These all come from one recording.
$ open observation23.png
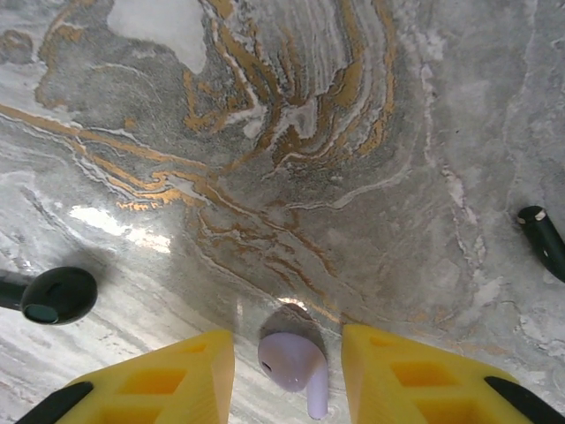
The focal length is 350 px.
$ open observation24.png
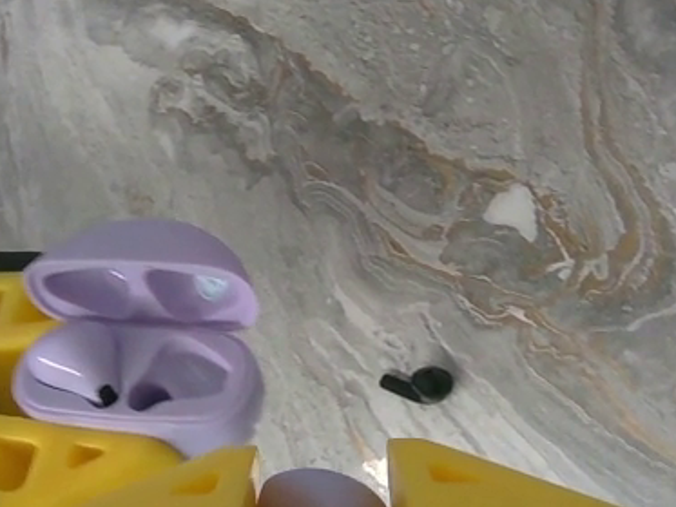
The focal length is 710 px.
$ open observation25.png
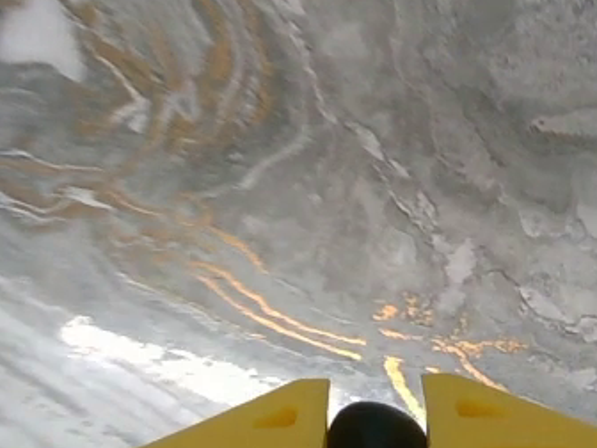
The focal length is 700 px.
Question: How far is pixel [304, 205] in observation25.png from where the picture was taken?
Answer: 6.0 inches

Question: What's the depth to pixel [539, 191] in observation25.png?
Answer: 5.5 inches

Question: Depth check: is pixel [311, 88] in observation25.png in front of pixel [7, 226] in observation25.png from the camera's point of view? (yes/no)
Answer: yes

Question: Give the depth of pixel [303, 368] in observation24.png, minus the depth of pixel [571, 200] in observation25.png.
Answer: 6.8 inches

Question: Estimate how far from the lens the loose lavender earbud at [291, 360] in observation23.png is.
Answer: 3.5 inches

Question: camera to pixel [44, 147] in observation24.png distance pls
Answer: 17.8 inches

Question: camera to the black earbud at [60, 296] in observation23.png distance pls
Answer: 3.1 inches

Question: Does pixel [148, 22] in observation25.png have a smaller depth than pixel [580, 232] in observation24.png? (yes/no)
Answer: yes

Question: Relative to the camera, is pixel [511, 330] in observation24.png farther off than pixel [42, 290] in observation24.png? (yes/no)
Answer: yes

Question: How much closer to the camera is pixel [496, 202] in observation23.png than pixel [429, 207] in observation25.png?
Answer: 2.4 inches

